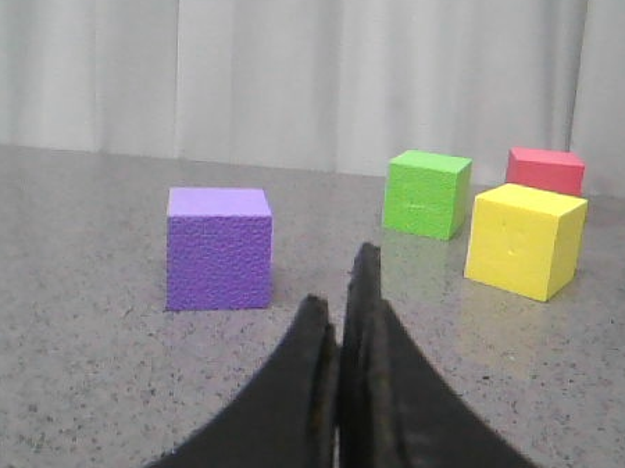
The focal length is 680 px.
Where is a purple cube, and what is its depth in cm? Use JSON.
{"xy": [220, 231], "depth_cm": 39.4}
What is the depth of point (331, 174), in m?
0.760
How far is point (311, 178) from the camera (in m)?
0.739
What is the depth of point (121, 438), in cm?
28.5
